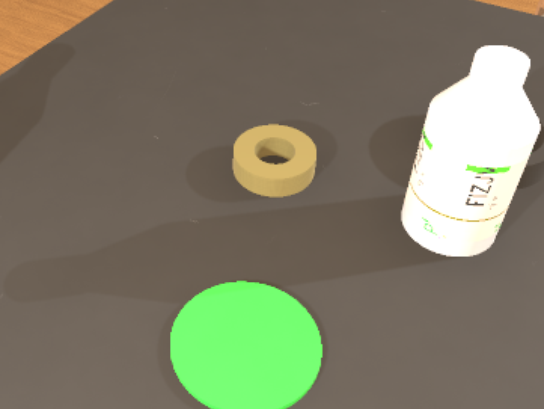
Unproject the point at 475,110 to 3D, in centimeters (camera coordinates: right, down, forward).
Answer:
(11.8, -5.6, 40.7)

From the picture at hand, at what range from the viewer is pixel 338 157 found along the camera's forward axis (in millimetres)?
544

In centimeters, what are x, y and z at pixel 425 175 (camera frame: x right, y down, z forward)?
(9.9, -1.9, 44.8)

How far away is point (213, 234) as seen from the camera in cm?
47.7

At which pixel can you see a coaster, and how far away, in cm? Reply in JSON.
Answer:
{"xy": [246, 349], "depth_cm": 40.8}

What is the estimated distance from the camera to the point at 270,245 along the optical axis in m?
0.47

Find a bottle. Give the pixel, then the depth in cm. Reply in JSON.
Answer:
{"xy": [472, 156], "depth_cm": 41.4}

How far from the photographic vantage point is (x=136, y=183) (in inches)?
20.09

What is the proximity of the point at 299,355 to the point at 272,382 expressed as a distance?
0.03m

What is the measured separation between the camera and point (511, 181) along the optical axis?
434mm

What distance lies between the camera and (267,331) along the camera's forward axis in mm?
419

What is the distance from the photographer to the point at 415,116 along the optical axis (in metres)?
0.59

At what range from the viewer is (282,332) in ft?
1.37

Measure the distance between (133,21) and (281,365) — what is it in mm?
434
